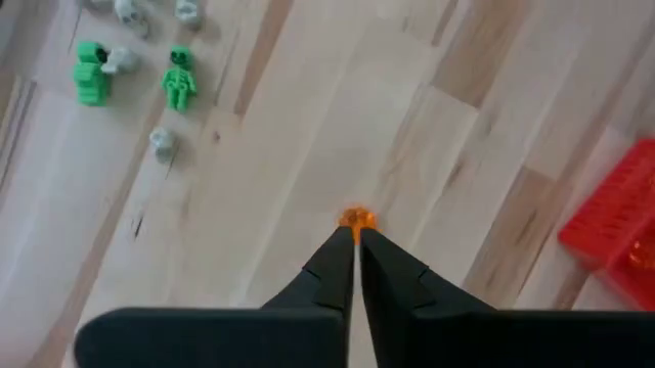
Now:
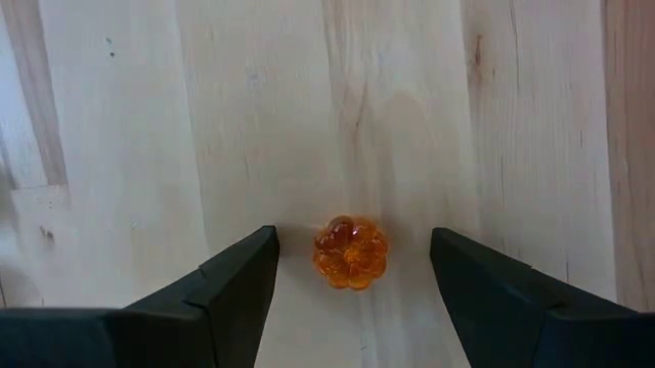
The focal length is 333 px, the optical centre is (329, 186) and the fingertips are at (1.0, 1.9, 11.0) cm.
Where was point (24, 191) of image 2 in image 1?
[218, 110]
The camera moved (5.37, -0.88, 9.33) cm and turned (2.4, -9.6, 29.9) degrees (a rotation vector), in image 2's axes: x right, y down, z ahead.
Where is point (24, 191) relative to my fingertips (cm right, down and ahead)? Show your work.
In image 1: (218, 110)
Lens distortion: small
Corrected for the turn = (218, 110) rotated by (-2.4, 9.6, -29.9) degrees = (257, 175)
Shift in x = 257 − 24 = 233 px
Pixels from centre = 257 − 329 = -72 px
Depth = (focal length × move right − pixels from centre × move ahead) / shift = (333 × 5.37 − (-72) × 9.33) / 233 = (1788.21 − (-671.76)) / 233 = 2459.97 / 233 = 10.6 cm
Right of the camera ≈ -9.9 cm
Down from the camera ≈ 0.2 cm
From the fingertips = (right, down, depth) − fingertips = (-9.9, 0.2, 10.6) − (1.0, 1.9, 11.0) = (-10.9, -1.7, -0.4) cm
Is that point where the fingertips would close? no
